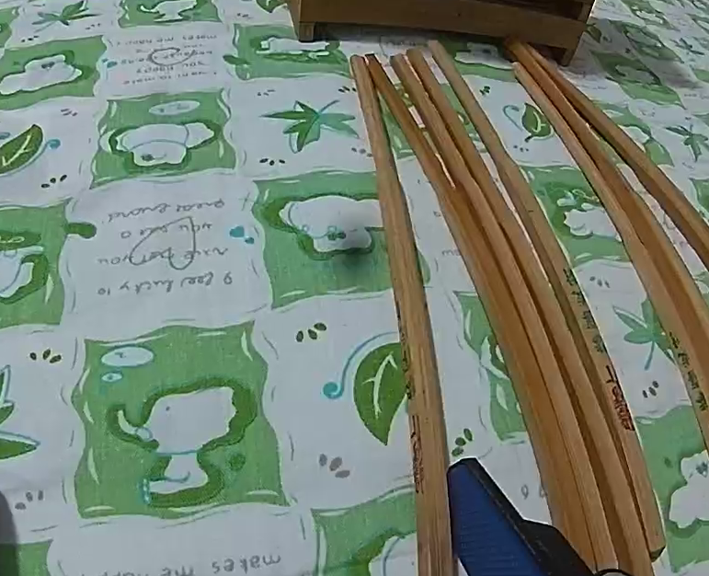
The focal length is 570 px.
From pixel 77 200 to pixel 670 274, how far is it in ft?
0.625

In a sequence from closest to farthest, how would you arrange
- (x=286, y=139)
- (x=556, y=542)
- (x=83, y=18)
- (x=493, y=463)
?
1. (x=556, y=542)
2. (x=493, y=463)
3. (x=286, y=139)
4. (x=83, y=18)

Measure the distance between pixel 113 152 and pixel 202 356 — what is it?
0.078 m

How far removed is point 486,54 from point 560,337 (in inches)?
5.79

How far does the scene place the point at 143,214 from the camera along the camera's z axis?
146 mm

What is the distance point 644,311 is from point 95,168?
17.6 cm

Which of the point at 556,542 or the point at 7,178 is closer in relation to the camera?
the point at 556,542

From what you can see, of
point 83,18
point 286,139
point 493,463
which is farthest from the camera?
point 83,18

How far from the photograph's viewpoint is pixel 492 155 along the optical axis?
0.627 feet

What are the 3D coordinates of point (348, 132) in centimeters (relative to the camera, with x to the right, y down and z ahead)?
(-0.1, -5.1, 18.4)

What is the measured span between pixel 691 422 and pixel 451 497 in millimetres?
87

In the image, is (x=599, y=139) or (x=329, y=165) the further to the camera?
(x=599, y=139)

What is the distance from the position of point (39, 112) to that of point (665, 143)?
260 mm

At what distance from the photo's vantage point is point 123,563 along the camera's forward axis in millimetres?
93

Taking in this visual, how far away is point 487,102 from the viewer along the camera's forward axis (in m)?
0.213

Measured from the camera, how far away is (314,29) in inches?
8.88

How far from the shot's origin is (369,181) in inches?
6.71

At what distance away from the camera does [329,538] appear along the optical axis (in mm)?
107

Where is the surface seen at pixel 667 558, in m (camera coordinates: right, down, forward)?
(0.085, 0.065, 0.118)

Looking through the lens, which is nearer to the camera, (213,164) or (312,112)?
(213,164)

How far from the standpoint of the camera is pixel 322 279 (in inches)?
5.72

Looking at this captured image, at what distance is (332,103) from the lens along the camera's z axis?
192 millimetres

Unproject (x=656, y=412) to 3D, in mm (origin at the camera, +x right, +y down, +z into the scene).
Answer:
(88, 33, 143)
